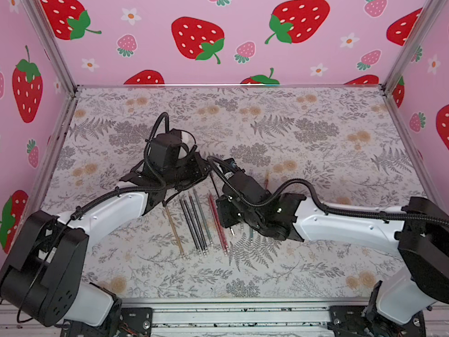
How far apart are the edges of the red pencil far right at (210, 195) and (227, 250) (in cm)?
15.7
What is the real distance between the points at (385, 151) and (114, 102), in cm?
92.5
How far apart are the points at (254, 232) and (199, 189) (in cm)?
19.9
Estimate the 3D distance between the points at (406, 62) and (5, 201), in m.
1.33
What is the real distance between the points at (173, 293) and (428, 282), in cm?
55.6
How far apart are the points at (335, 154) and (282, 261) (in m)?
0.39
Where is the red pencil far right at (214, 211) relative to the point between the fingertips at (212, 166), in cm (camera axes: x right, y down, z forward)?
0.6, 13.3, 4.7
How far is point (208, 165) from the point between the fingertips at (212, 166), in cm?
1.3
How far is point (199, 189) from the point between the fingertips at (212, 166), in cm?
13.3
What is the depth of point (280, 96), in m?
1.22
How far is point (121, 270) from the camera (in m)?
0.84
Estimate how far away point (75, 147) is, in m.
1.07
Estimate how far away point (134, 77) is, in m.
1.25
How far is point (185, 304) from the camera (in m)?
0.79
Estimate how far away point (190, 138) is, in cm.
109.3
